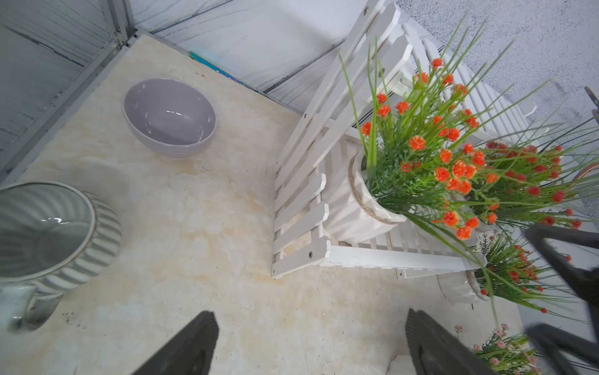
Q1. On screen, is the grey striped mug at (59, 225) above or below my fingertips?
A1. In the photo, the grey striped mug at (59, 225) is above the fingertips.

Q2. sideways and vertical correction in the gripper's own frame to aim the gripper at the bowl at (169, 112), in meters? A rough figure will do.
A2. It's 0.22 m left and 0.05 m up.

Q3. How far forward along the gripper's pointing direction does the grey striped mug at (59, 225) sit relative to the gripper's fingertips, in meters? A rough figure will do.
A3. Estimated 0.13 m.

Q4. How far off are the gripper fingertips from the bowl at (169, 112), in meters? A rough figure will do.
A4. 0.37 m.

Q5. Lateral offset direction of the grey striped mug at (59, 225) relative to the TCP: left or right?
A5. For the grey striped mug at (59, 225), it's left.

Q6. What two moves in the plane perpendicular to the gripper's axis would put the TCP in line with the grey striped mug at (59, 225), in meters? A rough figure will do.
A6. Shift 0.28 m left and 0.04 m down.

